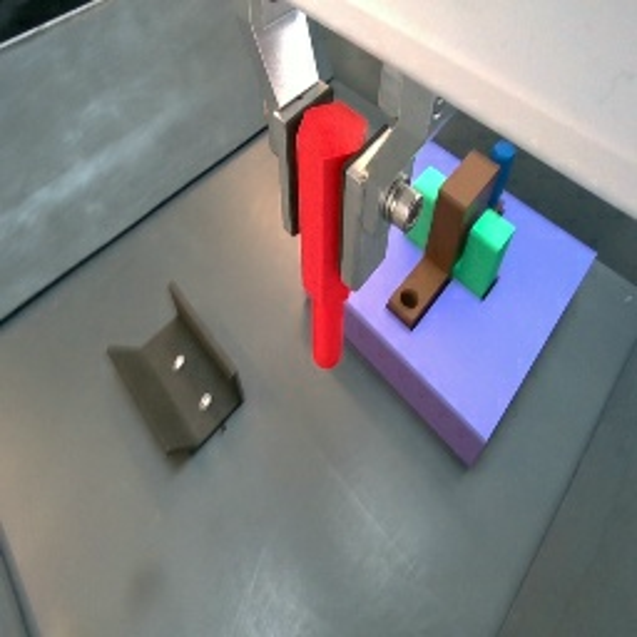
When you look at this picture and think about how far things are from the camera, which would you say is nearer, the surface at (376, 518) or the surface at (128, 172)?
the surface at (376, 518)
Distance from the surface at (128, 172) to the surface at (140, 605)? Give it in meters.
0.402 metres
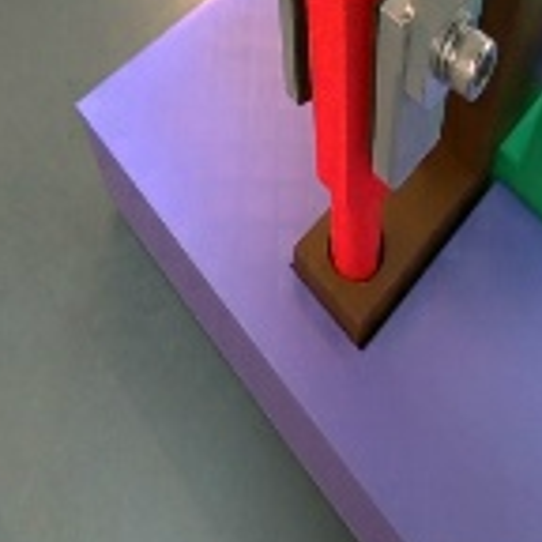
When you look at this picture and think about how far things are from the camera, which would you say is nearer, the surface at (118, 464) or the surface at (393, 540)?
the surface at (393, 540)
Distance from the surface at (453, 269) to the surface at (393, 9)? Give it in meters.
0.101 metres
